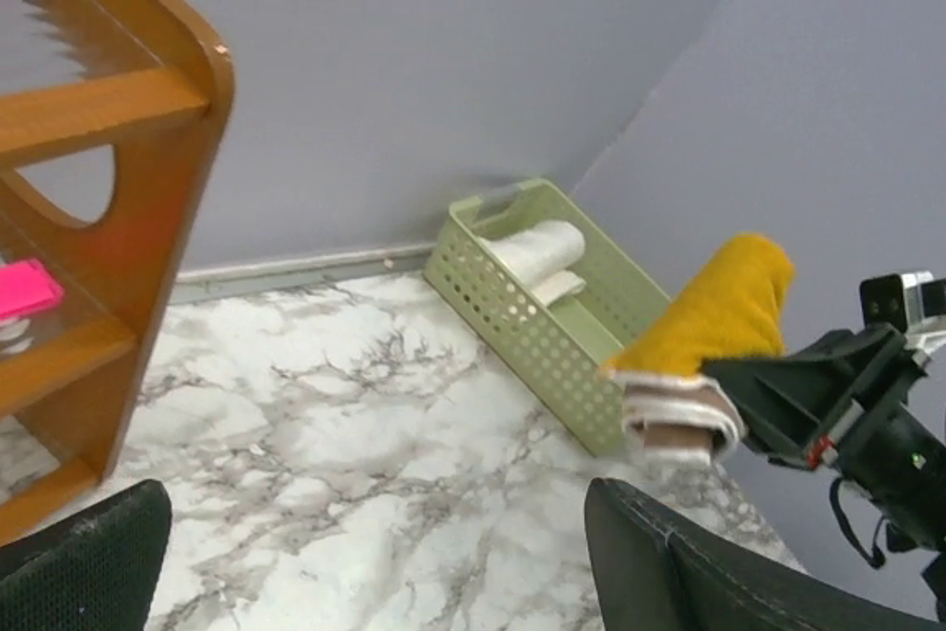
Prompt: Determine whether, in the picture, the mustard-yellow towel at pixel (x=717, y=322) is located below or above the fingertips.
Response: Above

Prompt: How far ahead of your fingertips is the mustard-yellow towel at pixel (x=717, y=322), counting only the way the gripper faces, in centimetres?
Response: 23.7 centimetres

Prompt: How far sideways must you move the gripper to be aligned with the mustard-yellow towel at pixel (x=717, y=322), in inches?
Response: Right by 7.8 inches

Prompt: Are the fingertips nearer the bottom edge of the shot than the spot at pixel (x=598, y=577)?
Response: No

